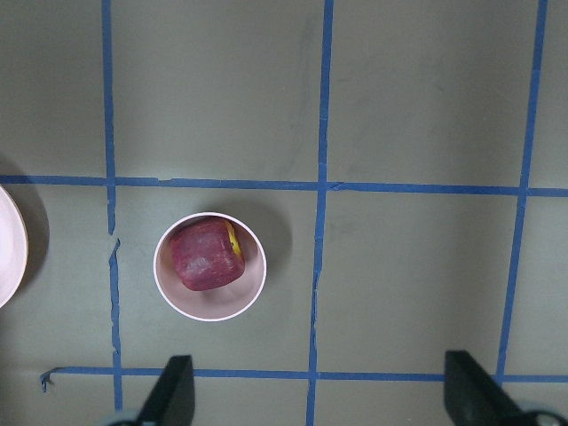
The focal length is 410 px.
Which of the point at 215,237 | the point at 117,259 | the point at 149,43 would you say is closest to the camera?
the point at 215,237

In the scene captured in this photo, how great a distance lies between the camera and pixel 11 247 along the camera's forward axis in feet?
1.585

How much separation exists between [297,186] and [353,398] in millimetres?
280

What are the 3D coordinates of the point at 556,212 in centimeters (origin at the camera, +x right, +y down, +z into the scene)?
(32.0, -0.2, 48.5)

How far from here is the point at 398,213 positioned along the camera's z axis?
0.484 meters

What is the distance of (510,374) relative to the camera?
20.43 inches

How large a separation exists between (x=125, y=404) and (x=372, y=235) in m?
0.376

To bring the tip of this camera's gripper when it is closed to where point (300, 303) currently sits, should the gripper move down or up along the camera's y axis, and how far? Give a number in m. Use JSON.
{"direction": "down", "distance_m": 0.050}

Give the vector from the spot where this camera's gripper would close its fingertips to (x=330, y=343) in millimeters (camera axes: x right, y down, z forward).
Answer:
(44, 101, 350)

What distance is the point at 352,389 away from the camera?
0.520 meters

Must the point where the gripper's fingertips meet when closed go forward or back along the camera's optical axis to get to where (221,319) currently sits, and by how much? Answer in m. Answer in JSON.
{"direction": "forward", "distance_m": 0.285}

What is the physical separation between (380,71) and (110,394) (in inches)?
20.08

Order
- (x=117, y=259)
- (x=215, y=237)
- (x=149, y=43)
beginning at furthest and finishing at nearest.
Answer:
(x=117, y=259), (x=149, y=43), (x=215, y=237)

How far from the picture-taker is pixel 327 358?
0.514m

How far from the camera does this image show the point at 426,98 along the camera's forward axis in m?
0.464

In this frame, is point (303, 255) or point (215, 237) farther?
point (303, 255)

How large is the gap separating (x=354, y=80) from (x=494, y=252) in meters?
0.263

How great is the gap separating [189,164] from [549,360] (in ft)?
1.665

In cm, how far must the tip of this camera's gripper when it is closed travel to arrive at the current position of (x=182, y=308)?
31.6

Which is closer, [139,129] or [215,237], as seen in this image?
[215,237]

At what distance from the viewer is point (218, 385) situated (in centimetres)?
51.9

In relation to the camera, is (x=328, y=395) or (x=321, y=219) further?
(x=328, y=395)

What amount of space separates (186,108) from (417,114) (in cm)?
26.1

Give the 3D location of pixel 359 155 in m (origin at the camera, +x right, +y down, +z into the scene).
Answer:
(0.086, -0.068, 0.473)

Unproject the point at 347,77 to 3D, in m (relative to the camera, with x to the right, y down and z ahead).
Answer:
(0.070, -0.153, 0.460)

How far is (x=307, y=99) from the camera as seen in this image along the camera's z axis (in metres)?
0.463

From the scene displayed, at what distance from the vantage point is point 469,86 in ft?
1.515
